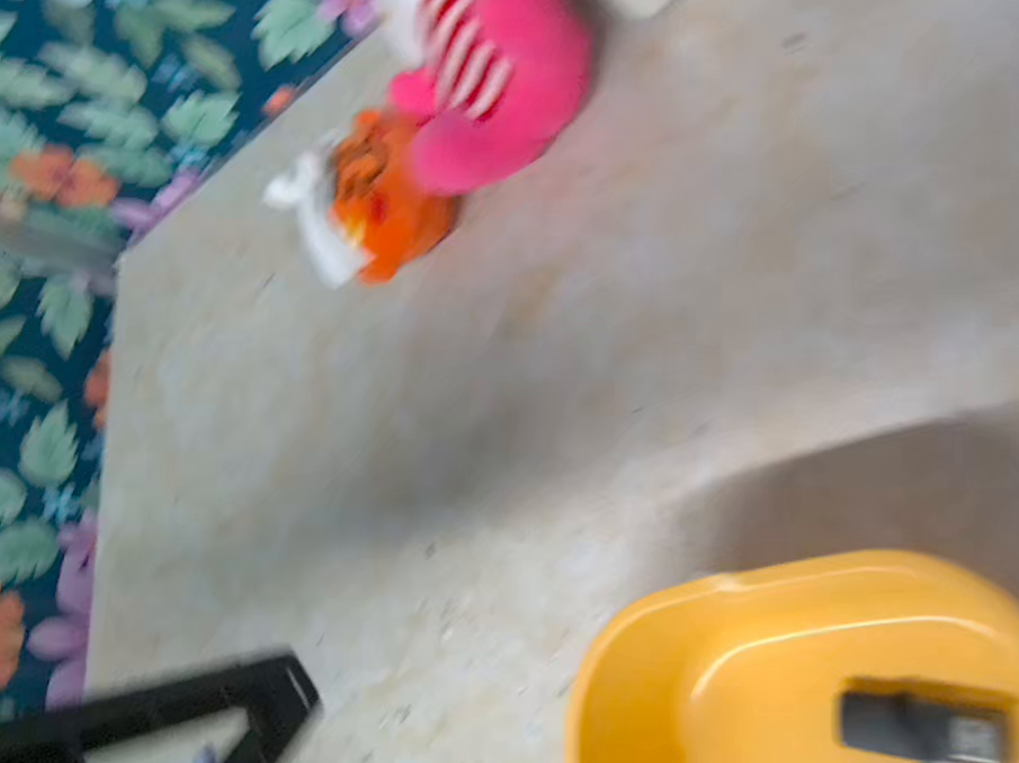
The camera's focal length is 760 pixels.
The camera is 28.5 cm above the table.
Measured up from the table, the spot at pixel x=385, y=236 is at 4.1 cm.
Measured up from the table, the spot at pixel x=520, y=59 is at 5.0 cm.
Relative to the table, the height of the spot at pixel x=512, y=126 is 3.7 cm.
